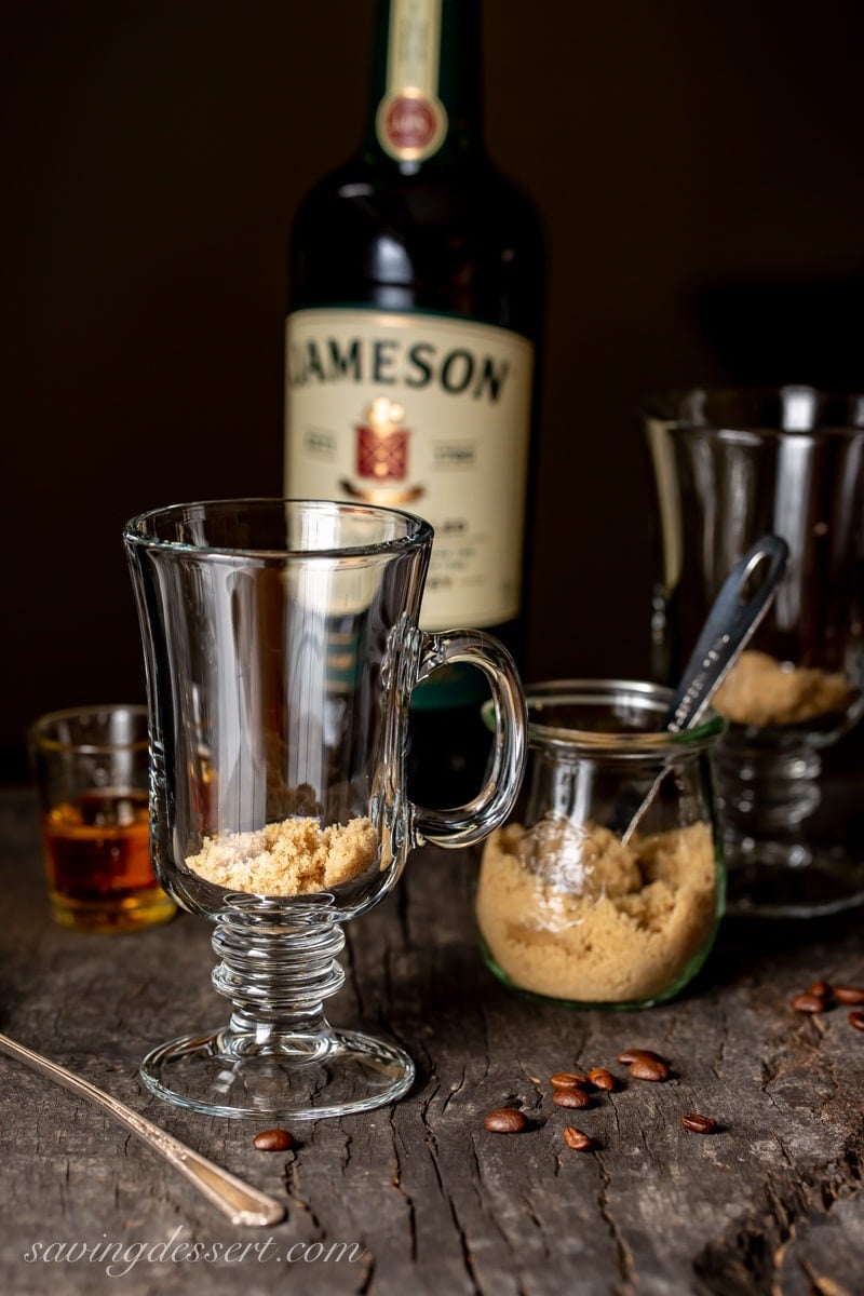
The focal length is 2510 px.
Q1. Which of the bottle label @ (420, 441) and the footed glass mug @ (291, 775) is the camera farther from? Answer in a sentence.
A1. Of the bottle label @ (420, 441) and the footed glass mug @ (291, 775), the more distant from the viewpoint is the bottle label.

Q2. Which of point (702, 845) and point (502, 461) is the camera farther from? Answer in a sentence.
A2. Of point (702, 845) and point (502, 461), the more distant from the viewpoint is point (502, 461).

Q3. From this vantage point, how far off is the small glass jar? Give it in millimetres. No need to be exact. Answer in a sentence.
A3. The distance from the camera to the small glass jar is 641 millimetres.

